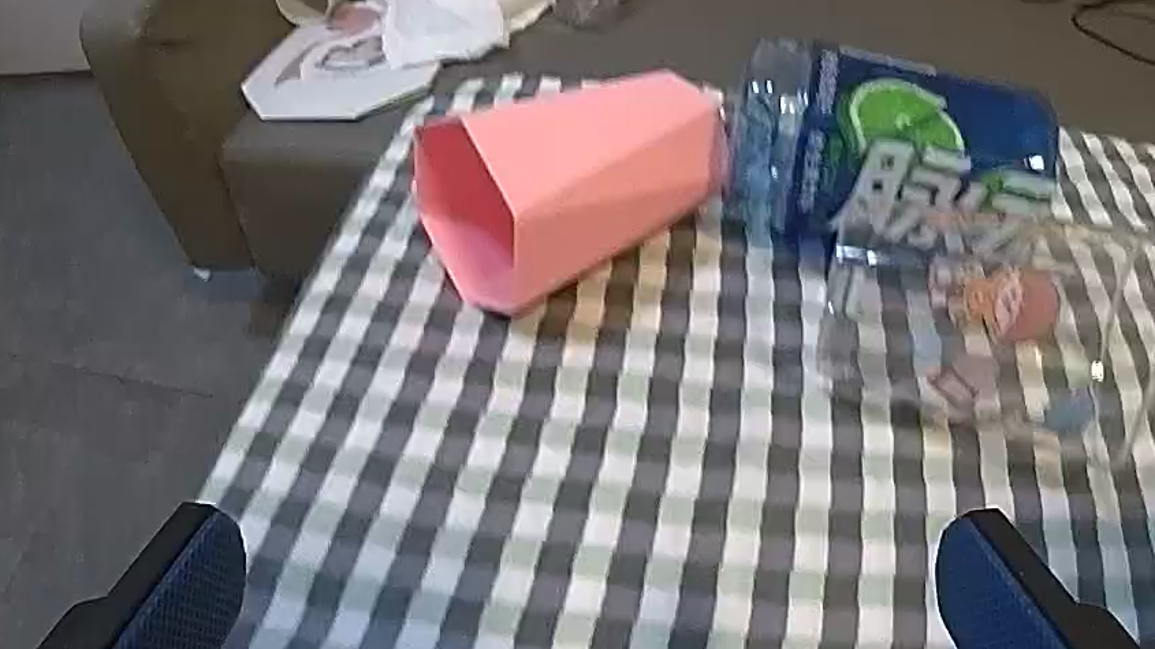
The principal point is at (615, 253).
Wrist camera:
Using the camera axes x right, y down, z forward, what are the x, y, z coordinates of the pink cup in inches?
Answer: -0.2, -0.8, 9.4
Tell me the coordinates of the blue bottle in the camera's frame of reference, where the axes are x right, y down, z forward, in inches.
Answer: 3.7, -1.4, 9.7
